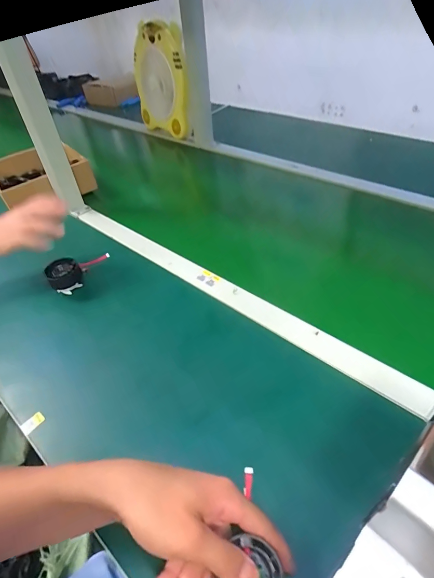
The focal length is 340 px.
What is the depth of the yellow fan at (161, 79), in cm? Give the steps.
Opposite edges: (161, 20), (169, 133)
Physical span ≈ 33.6 cm
Span in the image = sqrt((169 - 161)^2 + (133 - 20)^2) = 113 px
Depth = focal length * physical span / span in the image = 340 * 33.6 / 113 = 101.1 cm
